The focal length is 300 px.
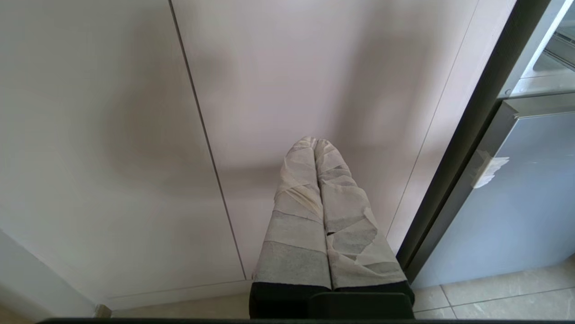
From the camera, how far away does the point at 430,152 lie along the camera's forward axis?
715 mm

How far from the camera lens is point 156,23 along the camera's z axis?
419 millimetres

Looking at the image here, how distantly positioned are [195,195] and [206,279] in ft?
1.448

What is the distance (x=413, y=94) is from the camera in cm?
58.1

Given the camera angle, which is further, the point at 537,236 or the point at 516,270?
the point at 516,270

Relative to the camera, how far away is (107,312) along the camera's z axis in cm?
104.0

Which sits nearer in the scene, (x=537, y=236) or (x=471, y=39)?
(x=471, y=39)

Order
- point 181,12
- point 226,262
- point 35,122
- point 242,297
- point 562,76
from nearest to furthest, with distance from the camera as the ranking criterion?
point 181,12, point 35,122, point 562,76, point 226,262, point 242,297

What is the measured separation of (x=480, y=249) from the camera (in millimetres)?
957

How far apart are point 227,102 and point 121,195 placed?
339 millimetres

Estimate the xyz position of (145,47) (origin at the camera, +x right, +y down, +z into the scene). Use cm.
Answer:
(-20.9, -16.8, 43.9)

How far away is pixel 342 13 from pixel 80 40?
1.235ft

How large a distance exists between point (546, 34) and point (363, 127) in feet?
1.099

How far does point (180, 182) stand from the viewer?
65.2 cm

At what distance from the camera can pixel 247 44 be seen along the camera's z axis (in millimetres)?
461

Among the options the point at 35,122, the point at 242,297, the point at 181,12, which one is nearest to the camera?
the point at 181,12

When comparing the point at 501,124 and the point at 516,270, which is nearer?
the point at 501,124

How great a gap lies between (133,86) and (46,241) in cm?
53.3

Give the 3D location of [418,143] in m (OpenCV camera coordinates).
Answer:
(0.296, -0.041, 0.685)

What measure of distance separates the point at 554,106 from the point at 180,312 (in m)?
1.213

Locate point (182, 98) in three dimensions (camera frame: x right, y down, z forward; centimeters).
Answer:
(-17.8, -10.8, 50.8)

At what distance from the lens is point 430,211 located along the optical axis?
0.884m

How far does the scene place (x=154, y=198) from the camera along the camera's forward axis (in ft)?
2.219
